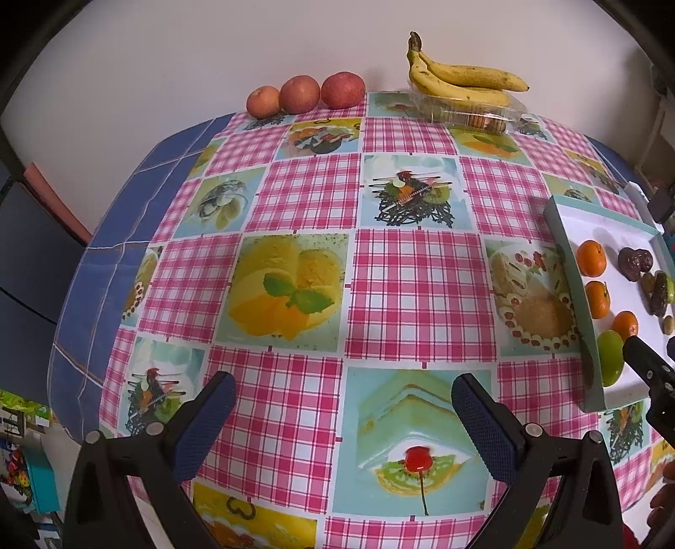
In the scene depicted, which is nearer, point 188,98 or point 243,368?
point 243,368

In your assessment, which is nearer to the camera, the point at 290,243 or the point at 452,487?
the point at 452,487

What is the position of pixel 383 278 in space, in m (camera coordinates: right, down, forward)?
(0.035, -0.015, 0.214)

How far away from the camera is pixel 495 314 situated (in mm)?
187

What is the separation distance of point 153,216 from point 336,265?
319mm

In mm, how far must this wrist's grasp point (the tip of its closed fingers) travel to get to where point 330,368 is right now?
60

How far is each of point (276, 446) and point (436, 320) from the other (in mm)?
155

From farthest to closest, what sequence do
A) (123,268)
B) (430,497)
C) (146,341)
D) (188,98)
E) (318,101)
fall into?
(188,98)
(318,101)
(123,268)
(146,341)
(430,497)

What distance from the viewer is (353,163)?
280 millimetres

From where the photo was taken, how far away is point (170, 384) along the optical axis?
0.195 meters

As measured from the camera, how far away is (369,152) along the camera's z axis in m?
0.283

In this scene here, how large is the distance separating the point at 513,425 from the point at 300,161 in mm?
336

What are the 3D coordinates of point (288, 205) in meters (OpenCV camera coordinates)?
(-0.058, -0.100, 0.269)

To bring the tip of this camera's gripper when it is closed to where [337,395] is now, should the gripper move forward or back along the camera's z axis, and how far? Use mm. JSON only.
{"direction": "forward", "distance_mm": 47}

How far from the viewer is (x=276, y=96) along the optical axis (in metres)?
0.356

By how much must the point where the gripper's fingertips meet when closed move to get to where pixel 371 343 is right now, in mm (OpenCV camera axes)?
(23, 1, 61)

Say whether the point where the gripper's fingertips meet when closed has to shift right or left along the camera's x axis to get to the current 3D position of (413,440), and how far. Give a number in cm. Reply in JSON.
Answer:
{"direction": "right", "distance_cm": 5.0}

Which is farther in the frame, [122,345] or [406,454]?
[122,345]

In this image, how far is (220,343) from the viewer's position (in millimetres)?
208

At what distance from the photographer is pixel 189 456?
6.0cm

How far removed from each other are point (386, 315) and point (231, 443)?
0.161 m

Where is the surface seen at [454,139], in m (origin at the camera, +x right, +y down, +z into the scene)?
(0.153, -0.212, 0.280)

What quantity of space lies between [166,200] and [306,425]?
388 millimetres

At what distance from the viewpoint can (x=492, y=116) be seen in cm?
26.1

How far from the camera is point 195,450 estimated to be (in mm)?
64

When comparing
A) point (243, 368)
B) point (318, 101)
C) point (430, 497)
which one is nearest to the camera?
point (430, 497)

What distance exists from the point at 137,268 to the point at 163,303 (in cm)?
10.0
